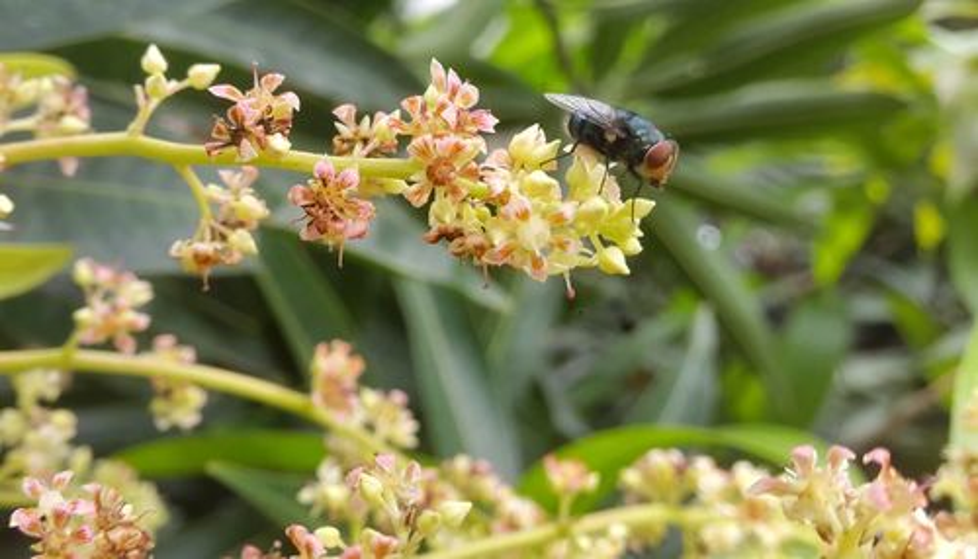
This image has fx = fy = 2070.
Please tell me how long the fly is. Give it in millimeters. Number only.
11
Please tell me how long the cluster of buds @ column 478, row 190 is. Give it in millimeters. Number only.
20
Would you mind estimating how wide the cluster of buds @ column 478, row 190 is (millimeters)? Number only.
11
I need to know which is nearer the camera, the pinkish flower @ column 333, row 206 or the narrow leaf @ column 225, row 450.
pinkish flower
